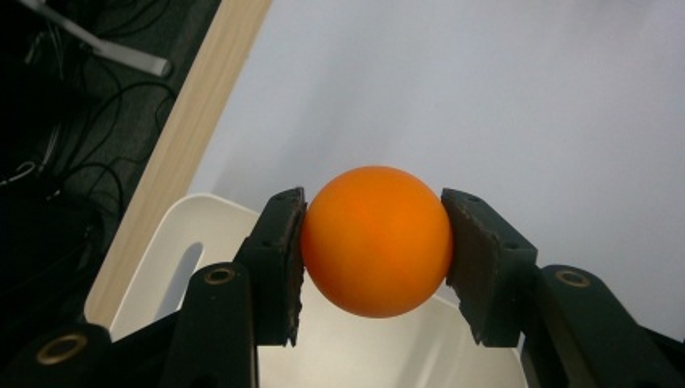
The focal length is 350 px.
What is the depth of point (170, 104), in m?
1.301
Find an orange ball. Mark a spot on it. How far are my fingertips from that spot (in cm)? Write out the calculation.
Where the fingertips would meet: pixel (374, 214), depth ≈ 11.2 cm
Orange ball: pixel (377, 231), depth ≈ 8.3 cm
Ahead = object depth − fingertip depth = 8.3 − 11.2 = -2.9 cm
Right of the fingertips ≈ -0.2 cm
Down from the fingertips ≈ 0.3 cm
Total distance = √(ahead² + right² + down²) = √((-2.9)² + (-0.2)² + 0.3²) = 2.9 cm
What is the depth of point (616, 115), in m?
0.319
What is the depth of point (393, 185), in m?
0.092
